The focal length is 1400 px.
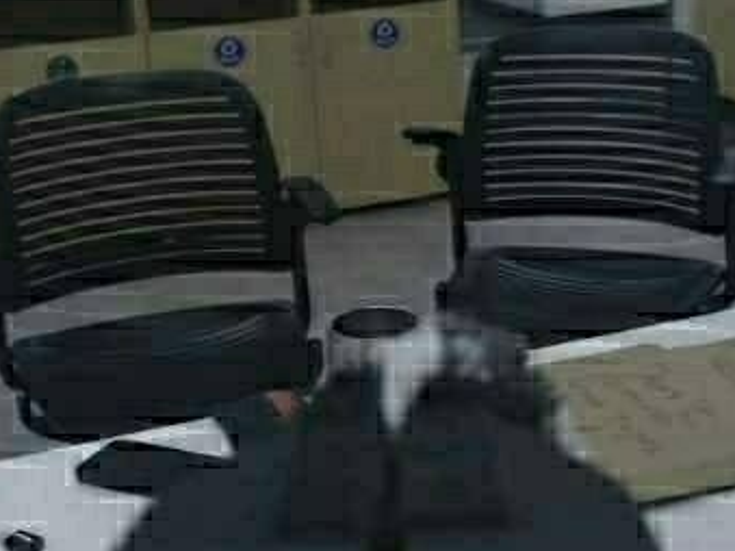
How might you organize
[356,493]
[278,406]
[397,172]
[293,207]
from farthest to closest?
[397,172] > [293,207] > [278,406] > [356,493]

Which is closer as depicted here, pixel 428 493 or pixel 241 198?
pixel 428 493

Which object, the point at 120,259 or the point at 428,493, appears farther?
the point at 120,259

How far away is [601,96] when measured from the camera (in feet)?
7.148

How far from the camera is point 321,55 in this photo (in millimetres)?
4316

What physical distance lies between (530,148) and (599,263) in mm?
266

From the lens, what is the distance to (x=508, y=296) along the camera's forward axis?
226.5 cm

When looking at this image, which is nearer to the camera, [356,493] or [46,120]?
[356,493]

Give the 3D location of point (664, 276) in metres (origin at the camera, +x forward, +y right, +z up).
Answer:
(2.302, 0.491, -0.002)

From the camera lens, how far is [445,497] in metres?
0.119

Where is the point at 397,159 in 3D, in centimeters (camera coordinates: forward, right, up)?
(451.6, 9.8, 37.2)

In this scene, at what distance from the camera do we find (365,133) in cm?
445.1

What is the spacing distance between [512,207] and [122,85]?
0.635 m

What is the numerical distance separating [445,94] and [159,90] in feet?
8.291

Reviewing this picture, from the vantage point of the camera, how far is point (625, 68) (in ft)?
7.099

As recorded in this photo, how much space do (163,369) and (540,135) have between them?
2.256 feet

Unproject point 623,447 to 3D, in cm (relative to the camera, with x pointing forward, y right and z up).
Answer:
(107.2, 19.7, -13.4)

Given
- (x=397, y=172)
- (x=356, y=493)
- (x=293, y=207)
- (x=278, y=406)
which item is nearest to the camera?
(x=356, y=493)

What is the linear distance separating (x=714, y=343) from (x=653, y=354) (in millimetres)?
64

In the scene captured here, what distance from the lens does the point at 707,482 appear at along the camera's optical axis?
3.348ft

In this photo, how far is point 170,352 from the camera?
2.155 meters

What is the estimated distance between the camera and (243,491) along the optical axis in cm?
12.0

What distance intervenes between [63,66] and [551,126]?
2251 millimetres
